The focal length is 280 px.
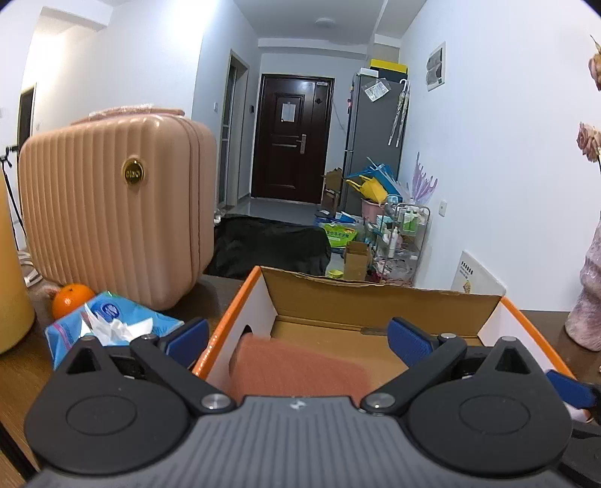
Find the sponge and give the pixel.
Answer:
(300,369)

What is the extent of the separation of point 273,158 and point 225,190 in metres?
1.216

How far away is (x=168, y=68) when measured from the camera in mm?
2007

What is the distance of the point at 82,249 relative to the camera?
27.8 cm

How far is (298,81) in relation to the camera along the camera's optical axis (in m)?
3.916

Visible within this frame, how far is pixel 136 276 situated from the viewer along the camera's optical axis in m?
0.284

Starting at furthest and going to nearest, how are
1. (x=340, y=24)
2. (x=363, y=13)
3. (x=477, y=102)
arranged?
(x=340, y=24) > (x=363, y=13) > (x=477, y=102)

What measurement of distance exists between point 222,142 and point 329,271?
2.177 m

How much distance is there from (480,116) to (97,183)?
5.056 feet

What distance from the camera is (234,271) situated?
1139 millimetres

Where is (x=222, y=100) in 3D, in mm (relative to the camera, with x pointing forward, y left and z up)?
(2816, 883, 1733)

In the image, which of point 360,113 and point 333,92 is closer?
point 360,113

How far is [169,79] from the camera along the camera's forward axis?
6.709ft

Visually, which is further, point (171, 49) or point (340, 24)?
point (340, 24)

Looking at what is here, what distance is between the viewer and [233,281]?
427 millimetres

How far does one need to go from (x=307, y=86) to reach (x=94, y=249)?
4514mm

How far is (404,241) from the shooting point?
1.821 metres

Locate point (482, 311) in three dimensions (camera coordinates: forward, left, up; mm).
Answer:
(312, -244, -80)
